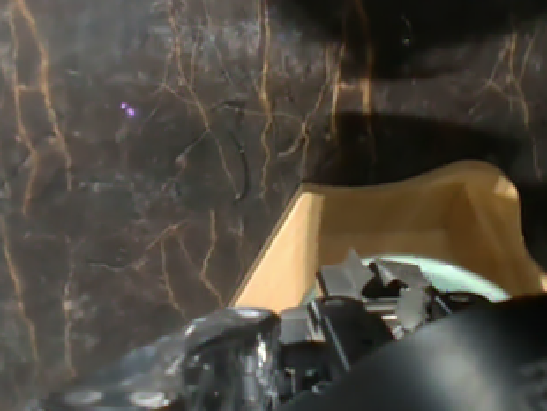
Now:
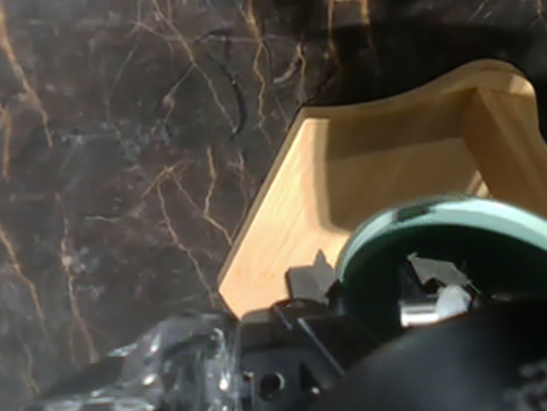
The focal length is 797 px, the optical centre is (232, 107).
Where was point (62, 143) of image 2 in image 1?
[80, 189]
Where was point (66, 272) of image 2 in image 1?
[65, 317]
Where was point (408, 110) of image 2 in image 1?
[400, 199]
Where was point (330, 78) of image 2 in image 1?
[330, 159]
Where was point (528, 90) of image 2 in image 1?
[512, 193]
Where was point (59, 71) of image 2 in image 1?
[87, 120]
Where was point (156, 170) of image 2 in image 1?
[161, 226]
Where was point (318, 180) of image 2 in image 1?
[310, 257]
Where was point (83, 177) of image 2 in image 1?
[94, 223]
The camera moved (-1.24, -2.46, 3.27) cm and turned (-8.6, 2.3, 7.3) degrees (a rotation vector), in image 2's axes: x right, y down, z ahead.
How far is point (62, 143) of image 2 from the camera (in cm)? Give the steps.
Same point in image 1: (80, 189)
Lens distortion: small
Corrected for the turn = (80, 189) rotated by (8.6, -2.3, -7.3) degrees = (52, 90)
Shift in y = 90 - 143 = -53 px
Pixels from centre = 90 - 107 = -17 px
Depth = (focal length * move down - pixels from centre * move ahead) / shift = (797 * (-2.46) - (-17) * 3.27) / (-53) = (-1960.62 - (-55.59)) / (-53) = -1905.03 / (-53) = 35.9 cm
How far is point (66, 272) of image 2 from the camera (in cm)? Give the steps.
Same point in image 1: (65, 317)
Lens distortion: small
Corrected for the turn = (65, 317) rotated by (8.6, -2.3, -7.3) degrees = (57, 215)
Shift in y = 215 - 272 = -57 px
Pixels from centre = 215 - 107 = 108 px
Depth = (focal length * move down - pixels from centre * move ahead) / shift = (797 * (-2.46) - 108 * 3.27) / (-57) = (-1960.62 - 353.16) / (-57) = -2313.78 / (-57) = 40.6 cm
